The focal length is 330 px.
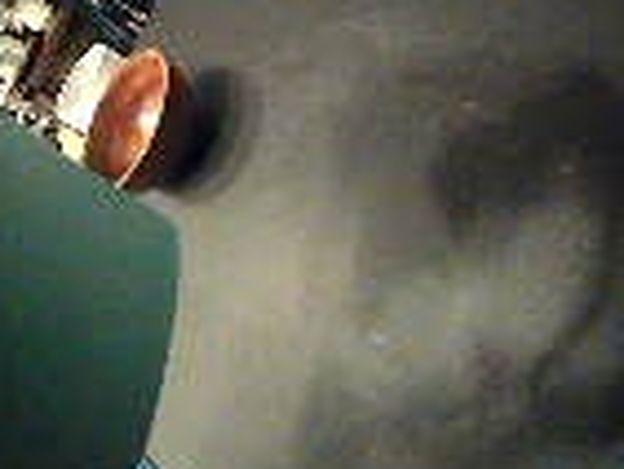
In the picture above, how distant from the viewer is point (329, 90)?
0.33 metres

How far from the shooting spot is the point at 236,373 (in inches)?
13.15

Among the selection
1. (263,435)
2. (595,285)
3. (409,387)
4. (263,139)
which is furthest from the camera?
(263,139)

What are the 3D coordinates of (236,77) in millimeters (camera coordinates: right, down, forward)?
(-100, -205, 401)

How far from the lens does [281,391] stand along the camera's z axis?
30.8 cm

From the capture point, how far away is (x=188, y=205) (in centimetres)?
40.4

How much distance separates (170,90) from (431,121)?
0.27 m

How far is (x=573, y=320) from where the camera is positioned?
0.20 metres

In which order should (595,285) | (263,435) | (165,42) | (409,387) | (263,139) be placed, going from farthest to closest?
(165,42)
(263,139)
(263,435)
(409,387)
(595,285)

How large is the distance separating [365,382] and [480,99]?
257 millimetres

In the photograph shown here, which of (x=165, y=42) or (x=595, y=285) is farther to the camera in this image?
(x=165, y=42)

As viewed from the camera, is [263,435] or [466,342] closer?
[466,342]

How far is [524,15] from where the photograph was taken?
0.771 feet

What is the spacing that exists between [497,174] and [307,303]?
0.20 meters

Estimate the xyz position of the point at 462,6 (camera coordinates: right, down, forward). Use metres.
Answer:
(0.154, -0.220, 0.265)

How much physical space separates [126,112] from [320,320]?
1.260 ft

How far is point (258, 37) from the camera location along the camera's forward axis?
1.294ft

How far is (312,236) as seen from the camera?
31.4 cm

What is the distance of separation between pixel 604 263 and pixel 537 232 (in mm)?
57

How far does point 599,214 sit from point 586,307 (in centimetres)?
6.8

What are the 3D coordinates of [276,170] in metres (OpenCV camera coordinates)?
(-0.037, -0.067, 0.345)

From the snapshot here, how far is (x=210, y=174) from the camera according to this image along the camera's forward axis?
0.39m

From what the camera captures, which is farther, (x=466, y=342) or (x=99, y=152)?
(x=99, y=152)
